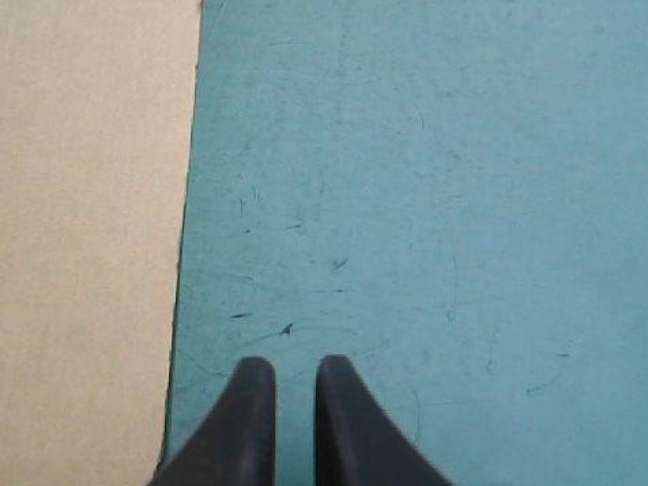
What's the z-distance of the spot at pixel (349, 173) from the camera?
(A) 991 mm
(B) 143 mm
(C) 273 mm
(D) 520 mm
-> C
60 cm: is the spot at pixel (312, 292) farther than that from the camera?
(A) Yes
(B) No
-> B
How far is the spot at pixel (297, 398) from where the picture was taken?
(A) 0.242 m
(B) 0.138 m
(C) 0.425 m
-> A
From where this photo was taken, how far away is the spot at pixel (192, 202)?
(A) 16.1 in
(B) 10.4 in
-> B
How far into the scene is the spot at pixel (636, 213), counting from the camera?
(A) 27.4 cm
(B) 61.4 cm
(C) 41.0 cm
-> A
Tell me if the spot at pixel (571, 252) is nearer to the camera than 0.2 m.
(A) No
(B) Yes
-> A
